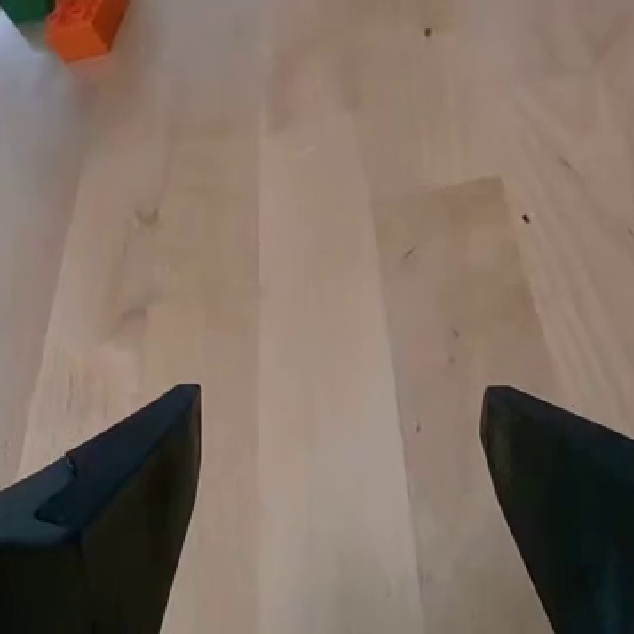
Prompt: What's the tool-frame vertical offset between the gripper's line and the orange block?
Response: 9.4 cm up

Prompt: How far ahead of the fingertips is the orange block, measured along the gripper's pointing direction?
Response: About 26.5 cm

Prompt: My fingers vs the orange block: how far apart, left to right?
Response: 13.0 cm left

